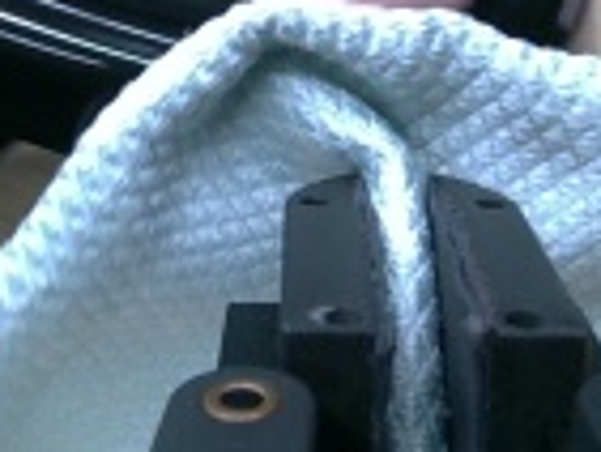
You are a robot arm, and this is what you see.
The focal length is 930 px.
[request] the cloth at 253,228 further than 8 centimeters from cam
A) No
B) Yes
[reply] B)
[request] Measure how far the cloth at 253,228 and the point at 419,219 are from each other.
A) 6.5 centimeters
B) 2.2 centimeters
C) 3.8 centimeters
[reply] B)
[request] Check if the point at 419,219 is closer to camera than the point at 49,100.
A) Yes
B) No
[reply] A)
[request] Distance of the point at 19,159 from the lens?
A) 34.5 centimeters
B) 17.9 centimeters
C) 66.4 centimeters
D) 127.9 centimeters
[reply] A)
